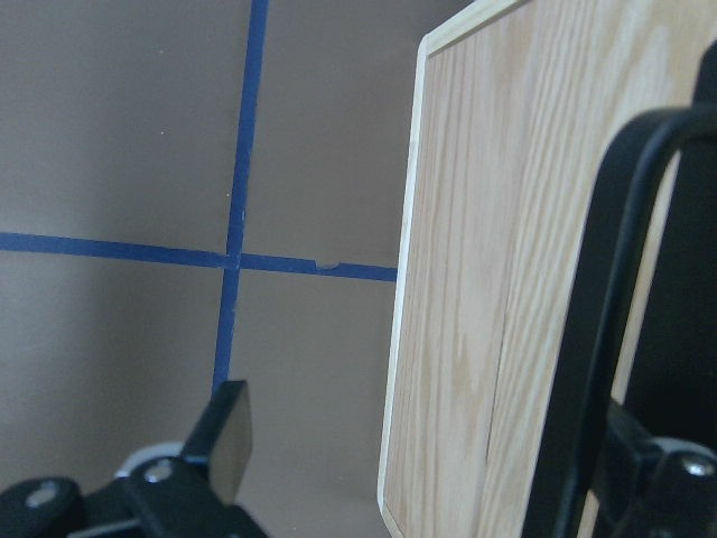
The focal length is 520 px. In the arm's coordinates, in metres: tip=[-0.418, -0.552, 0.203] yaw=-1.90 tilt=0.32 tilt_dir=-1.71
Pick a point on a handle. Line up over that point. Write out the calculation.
Handle: at (593, 336)
Going straight down, the gripper lands at: (299, 285)
Error right in the image ≈ 0.023 m
Error up in the image ≈ 0.030 m (measured parallel to the ground, though from here the point appears below the landing spot)
Image right, in the arm's axes = (cos(yaw), sin(yaw)) = (cos(-1.90), sin(-1.90)) = (-0.323, -0.946)
Image up, in the arm's axes = (-sin(yaw), cos(yaw)) = (0.946, -0.323)
Move = error right · image right + error up · image up = 0.023 · (-0.323, -0.946) + 0.030 · (0.946, -0.323) = (0.021, -0.031) m
New position = tip + move = (-0.418, -0.552) + (0.021, -0.031) = (-0.397, -0.583) m
Distance to move = √(0.021² + (-0.031)²) = 0.037 m
Lined up already (within 0.02 m)? 0.037 ≥ 0.02, so no
